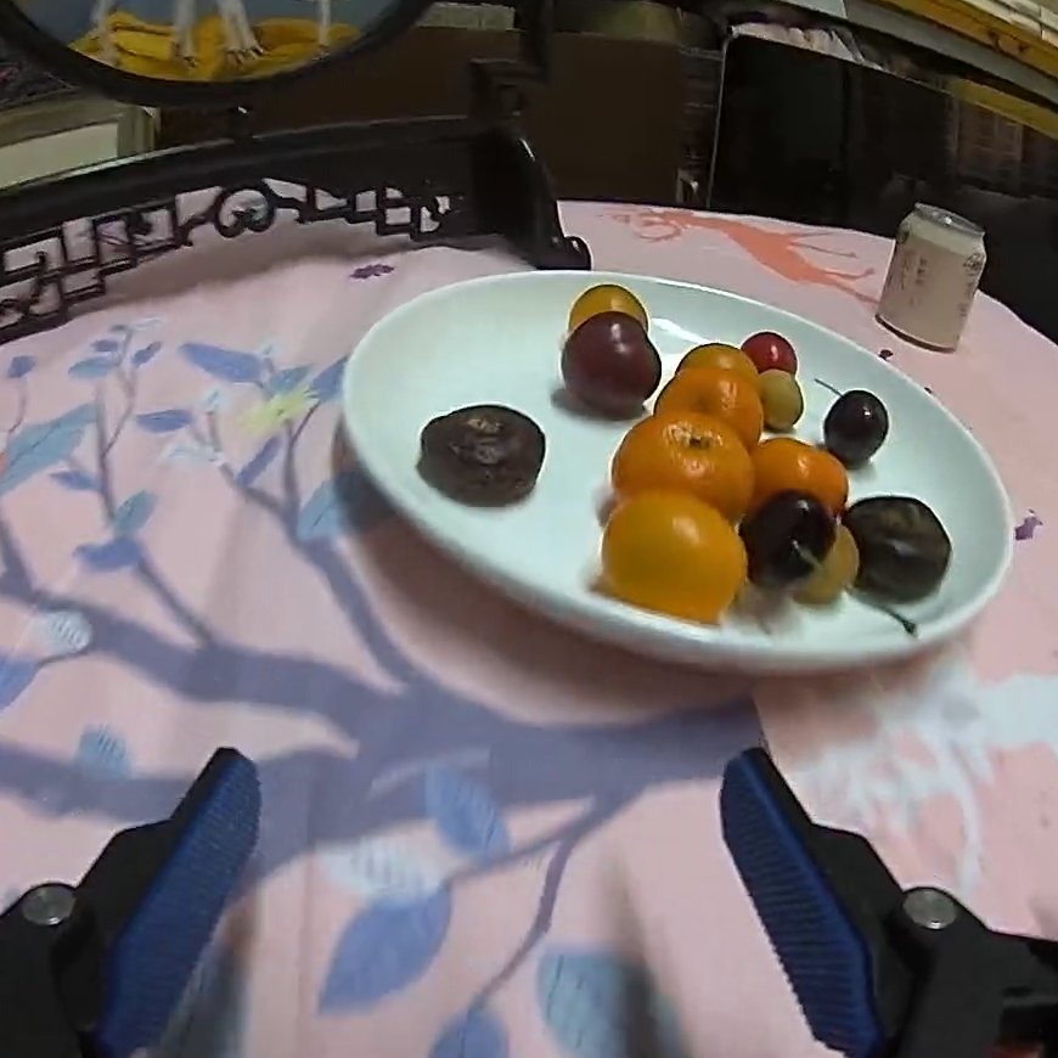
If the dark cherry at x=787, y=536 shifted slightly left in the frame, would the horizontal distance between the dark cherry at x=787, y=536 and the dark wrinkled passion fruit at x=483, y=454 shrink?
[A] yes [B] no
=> [A]
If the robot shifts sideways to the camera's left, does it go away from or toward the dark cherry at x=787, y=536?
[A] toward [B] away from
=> [B]
